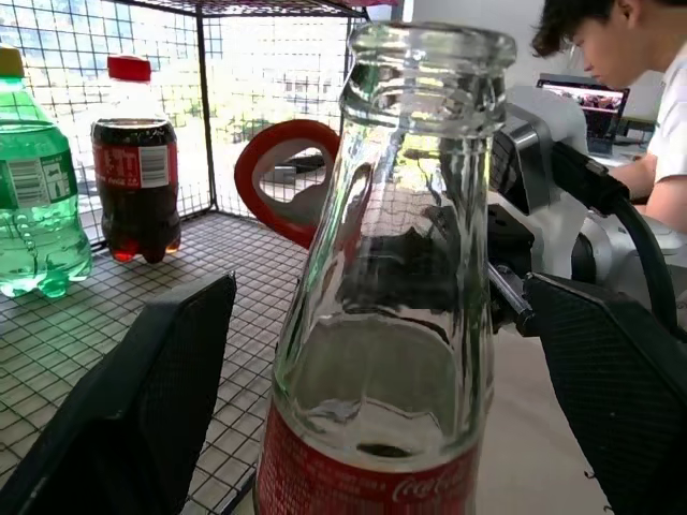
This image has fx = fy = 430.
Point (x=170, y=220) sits 14.3 in from the camera.
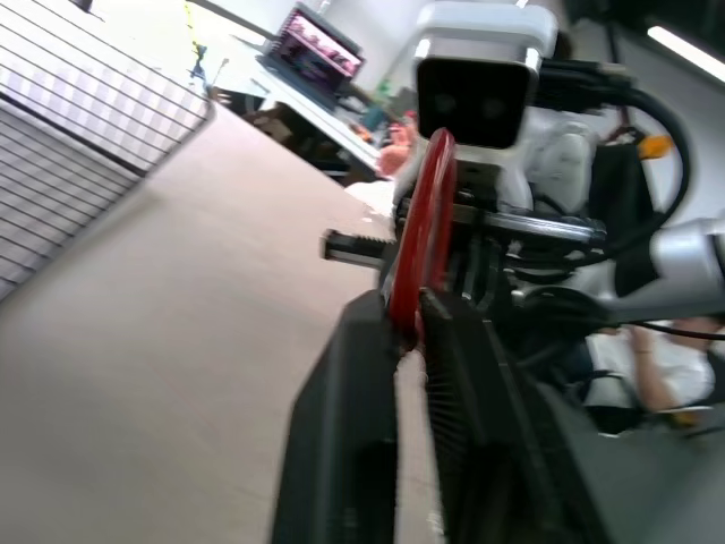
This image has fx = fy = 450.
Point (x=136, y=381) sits 7.7 in from the camera.
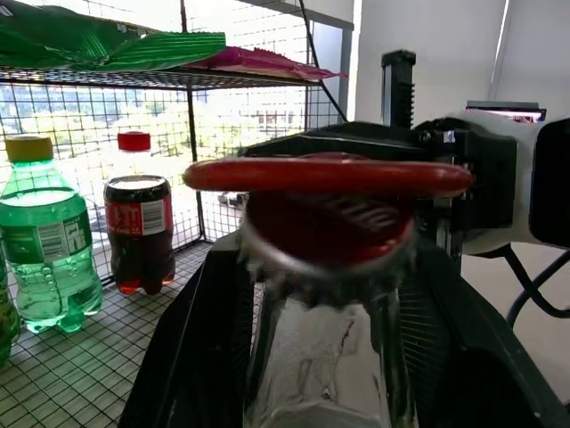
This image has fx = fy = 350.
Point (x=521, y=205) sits 5.2 in from the camera.
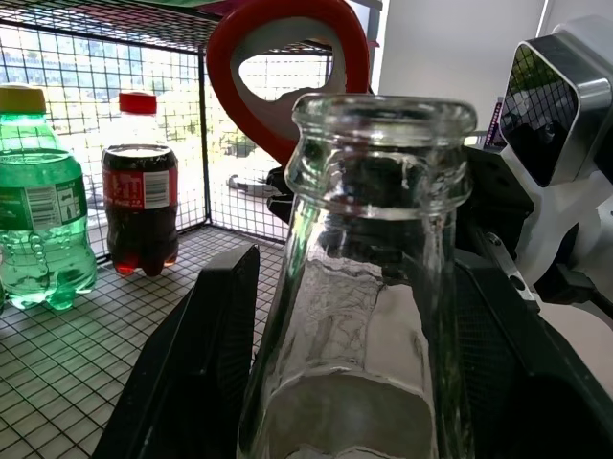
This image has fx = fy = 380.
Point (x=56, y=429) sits 7.6 in from the camera.
